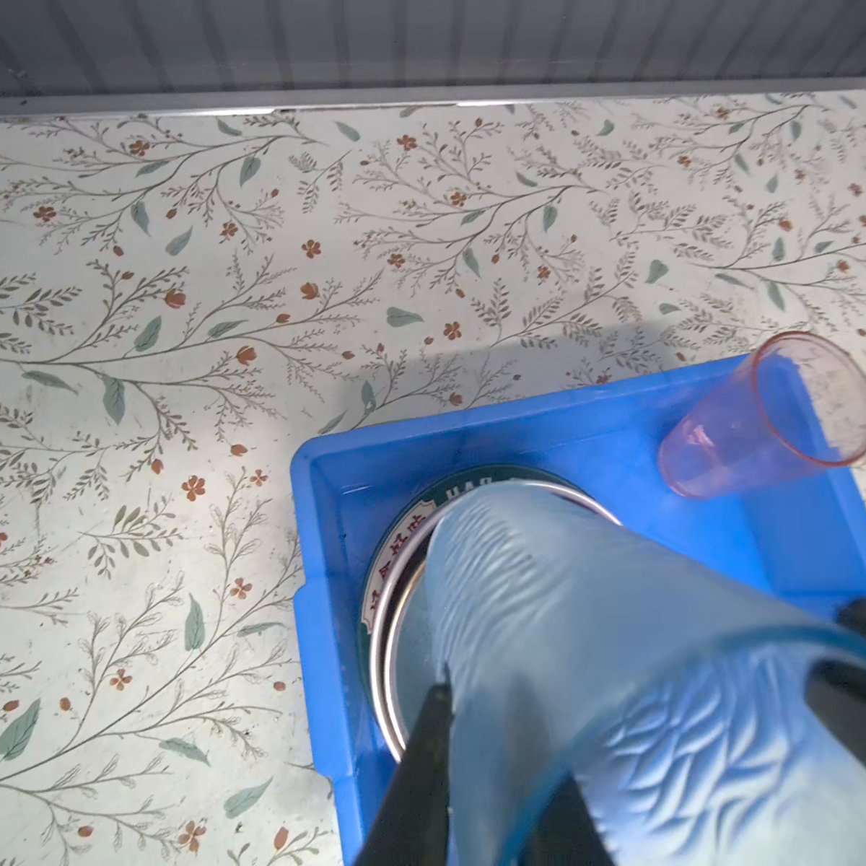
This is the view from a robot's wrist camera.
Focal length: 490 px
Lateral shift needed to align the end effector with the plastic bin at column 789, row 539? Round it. 25 cm to the right
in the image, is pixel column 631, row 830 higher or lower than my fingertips lower
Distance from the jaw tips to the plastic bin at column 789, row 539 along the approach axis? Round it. 24 cm
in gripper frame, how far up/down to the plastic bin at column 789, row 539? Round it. 15 cm down
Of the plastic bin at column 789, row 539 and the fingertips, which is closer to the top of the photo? the plastic bin at column 789, row 539
